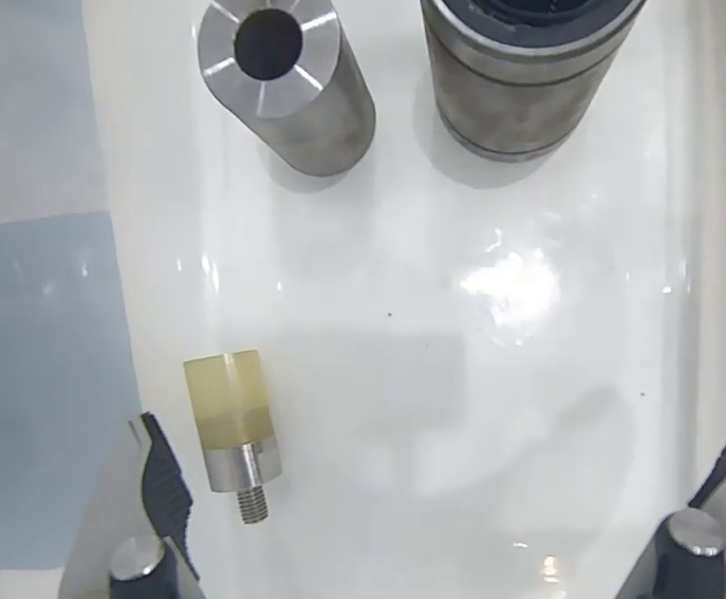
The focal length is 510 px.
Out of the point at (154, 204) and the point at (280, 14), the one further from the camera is the point at (154, 204).
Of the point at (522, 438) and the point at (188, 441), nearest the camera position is the point at (522, 438).
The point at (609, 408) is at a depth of 16 cm.
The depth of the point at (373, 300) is 18 cm.
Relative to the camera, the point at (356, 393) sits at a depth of 18 cm.
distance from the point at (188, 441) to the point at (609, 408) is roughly 16 cm
